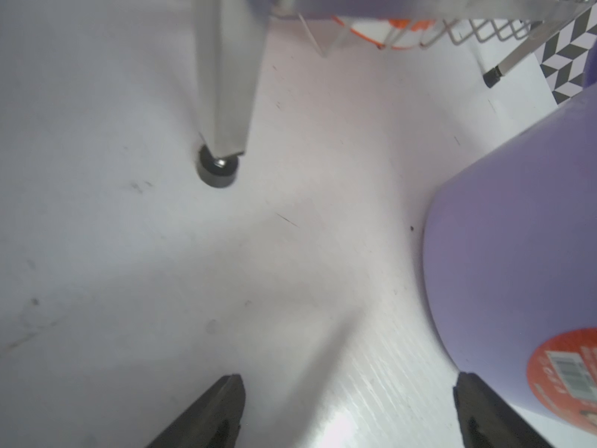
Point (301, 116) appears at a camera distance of 145 millimetres.
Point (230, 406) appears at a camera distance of 80 millimetres.
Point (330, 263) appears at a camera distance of 128 millimetres.
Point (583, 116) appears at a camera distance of 91 millimetres.
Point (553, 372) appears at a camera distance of 88 millimetres.
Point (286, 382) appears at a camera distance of 105 millimetres.
